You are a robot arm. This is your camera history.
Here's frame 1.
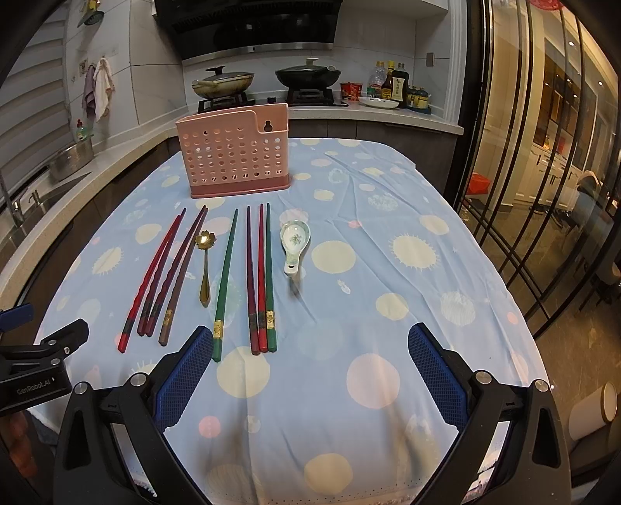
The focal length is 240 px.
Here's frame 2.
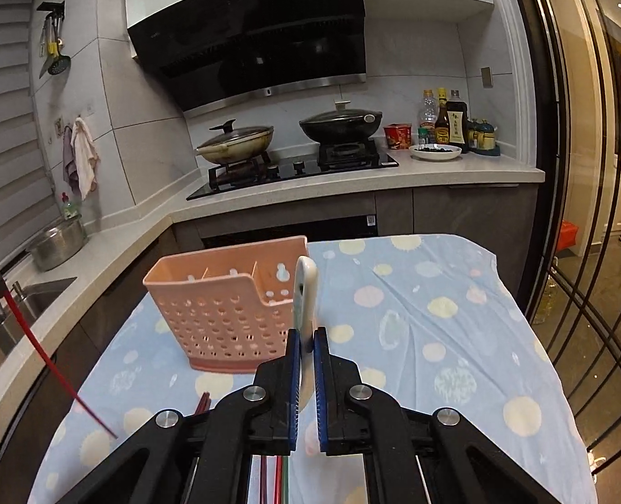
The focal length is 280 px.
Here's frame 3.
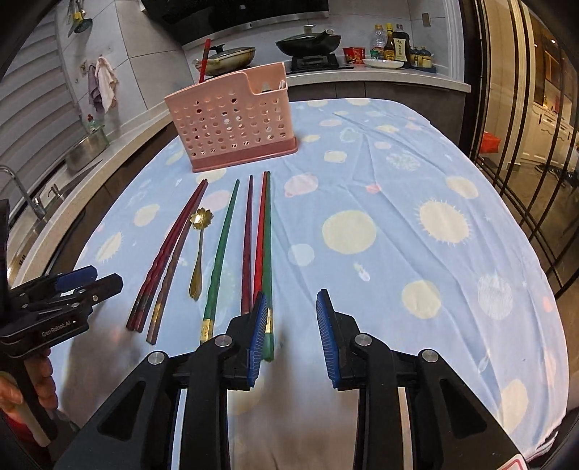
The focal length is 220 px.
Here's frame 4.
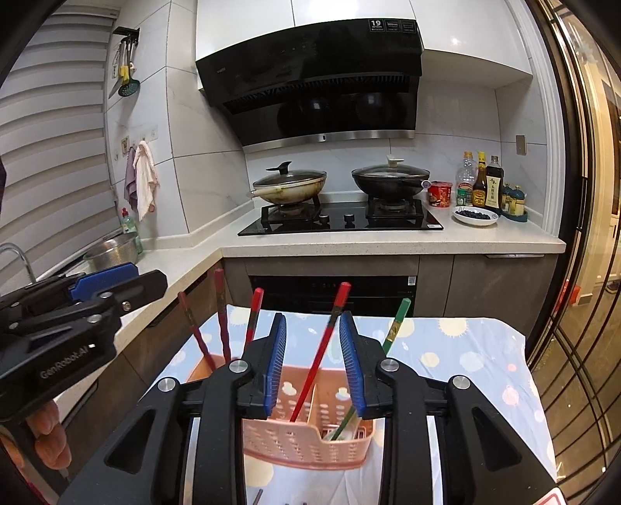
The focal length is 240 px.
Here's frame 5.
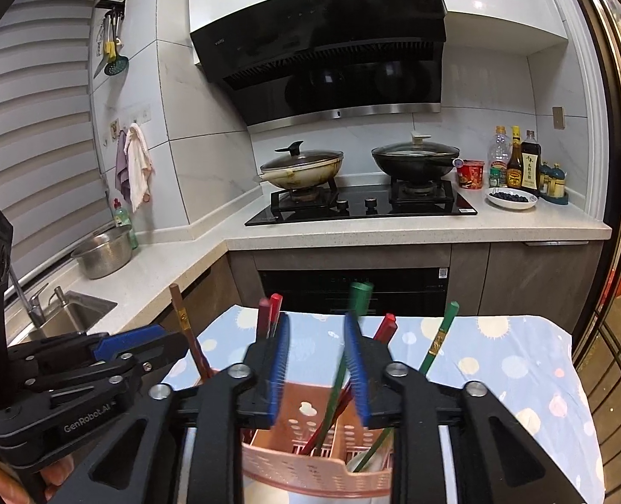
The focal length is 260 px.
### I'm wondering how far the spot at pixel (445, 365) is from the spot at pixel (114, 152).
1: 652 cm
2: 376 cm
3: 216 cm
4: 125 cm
4

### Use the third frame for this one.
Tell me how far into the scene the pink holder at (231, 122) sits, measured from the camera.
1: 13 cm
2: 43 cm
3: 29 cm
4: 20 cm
3

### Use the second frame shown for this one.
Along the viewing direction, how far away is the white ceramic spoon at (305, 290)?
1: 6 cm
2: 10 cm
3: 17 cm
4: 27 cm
2

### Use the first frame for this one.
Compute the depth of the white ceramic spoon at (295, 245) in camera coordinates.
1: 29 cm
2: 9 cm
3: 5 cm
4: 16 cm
1

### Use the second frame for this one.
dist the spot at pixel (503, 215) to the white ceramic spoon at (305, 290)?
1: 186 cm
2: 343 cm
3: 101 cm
3

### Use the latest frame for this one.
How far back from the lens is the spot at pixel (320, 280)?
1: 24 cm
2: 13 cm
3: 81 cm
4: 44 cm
3

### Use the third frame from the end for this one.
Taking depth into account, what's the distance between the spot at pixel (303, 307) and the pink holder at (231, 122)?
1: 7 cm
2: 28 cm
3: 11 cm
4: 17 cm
2

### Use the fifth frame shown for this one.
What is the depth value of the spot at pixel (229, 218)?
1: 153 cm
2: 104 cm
2

